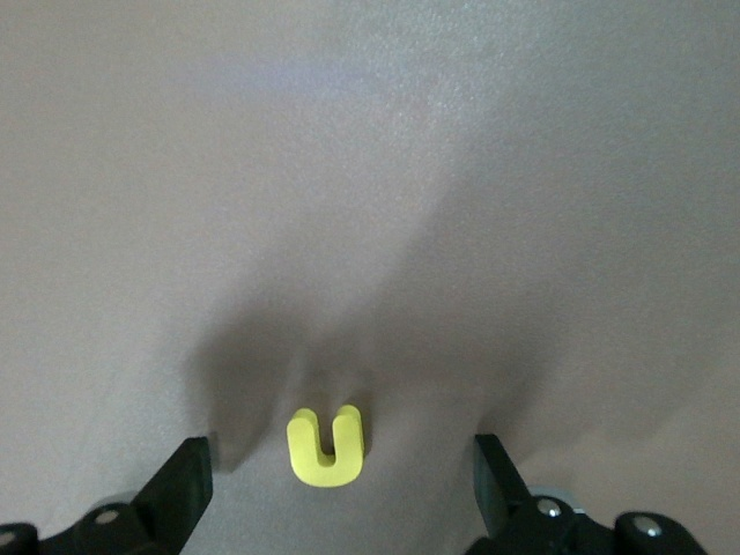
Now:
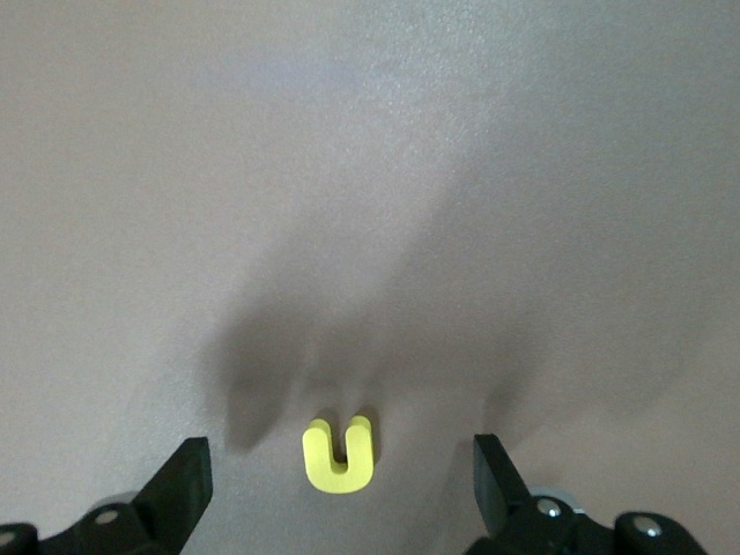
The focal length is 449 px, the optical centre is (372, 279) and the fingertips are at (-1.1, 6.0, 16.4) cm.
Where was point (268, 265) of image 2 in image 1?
[261, 266]
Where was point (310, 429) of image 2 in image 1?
[295, 419]
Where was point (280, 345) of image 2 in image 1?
[271, 346]
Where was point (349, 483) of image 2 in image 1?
[337, 477]
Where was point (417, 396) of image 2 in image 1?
[415, 397]
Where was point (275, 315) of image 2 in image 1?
[267, 315]
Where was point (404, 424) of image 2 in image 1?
[401, 425]
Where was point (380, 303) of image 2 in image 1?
[377, 305]
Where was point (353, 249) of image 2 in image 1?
[348, 251]
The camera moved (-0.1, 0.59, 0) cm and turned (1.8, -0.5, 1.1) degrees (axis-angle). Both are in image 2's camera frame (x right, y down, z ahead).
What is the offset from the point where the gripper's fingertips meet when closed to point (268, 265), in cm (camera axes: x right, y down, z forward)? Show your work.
Same point in image 1: (261, 266)
Lens distortion: small
Without the rotation = (261, 266) rotated by (-1.8, 0.5, -1.1) degrees = (265, 282)
Parallax in y = 282 - 265 = 17 px
Pixels from centre = 282 - 279 = 3 px
Depth = (focal length × move down - pixels from centre × move ahead) / parallax = (449 × 0.59 - 3 × 0) / 17 = (264.91 - 0) / 17 = 264.91 / 17 = 15.6 cm
Right of the camera = (x - centre x) × depth / focal length = (268 - 372) × 15.6 / 449 = -3.6 cm
Down from the camera = (y - centre y) × depth / focal length = (265 - 279) × 15.6 / 449 = -0.5 cm
Offset = (right, down, depth) - fingertips = (-3.6, -0.5, 15.6) - (-1.1, 6.0, 16.4) = (-2.5, -6.5, -0.8) cm
Between the fingers? no
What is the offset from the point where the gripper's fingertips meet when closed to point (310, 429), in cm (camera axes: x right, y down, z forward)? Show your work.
Same point in image 1: (295, 419)
Lens distortion: small
Without the rotation = (295, 419) rotated by (-1.8, 0.5, -1.1) degrees = (301, 436)
Parallax in x = 301 - 310 = -9 px, too small to triangulate
Depth ≈ 15.2 cm
Right of the camera = (x - centre x) × depth / focal length = (310 - 372) × 15.2 / 449 = -2.1 cm
Down from the camera = (y - centre y) × depth / focal length = (429 - 279) × 15.2 / 449 = 5.1 cm
Offset = (right, down, depth) - fingertips = (-2.1, 5.1, 15.2) - (-1.1, 6.0, 16.4) = (-1.0, -0.9, -1.2) cm
Between the fingers? maybe
